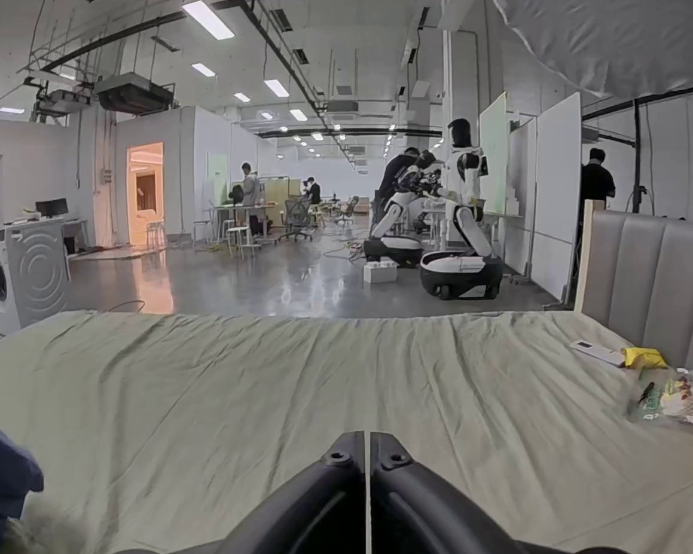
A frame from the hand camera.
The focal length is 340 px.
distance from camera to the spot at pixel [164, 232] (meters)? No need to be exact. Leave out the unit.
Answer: 6.38
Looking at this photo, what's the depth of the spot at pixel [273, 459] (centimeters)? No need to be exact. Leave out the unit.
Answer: 42
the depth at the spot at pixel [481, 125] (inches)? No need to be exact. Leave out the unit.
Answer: 161
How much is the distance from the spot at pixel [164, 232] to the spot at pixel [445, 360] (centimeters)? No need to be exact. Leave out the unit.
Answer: 703
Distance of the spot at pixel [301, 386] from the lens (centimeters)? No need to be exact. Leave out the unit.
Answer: 62
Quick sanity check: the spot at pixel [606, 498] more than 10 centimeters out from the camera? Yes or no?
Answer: yes
